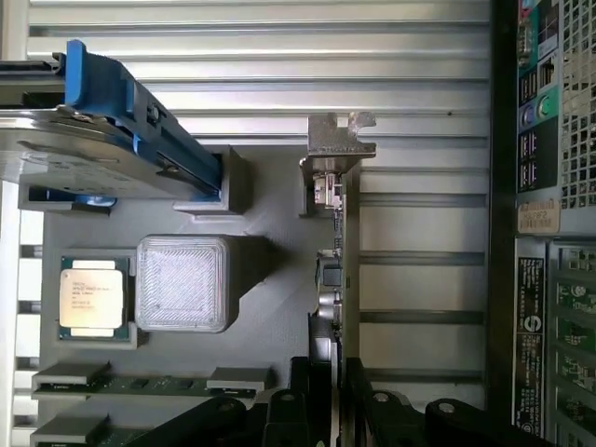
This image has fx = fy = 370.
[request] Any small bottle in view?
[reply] Nope
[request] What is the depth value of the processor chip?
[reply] 22.4 cm
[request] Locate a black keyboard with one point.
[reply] No black keyboard in this image
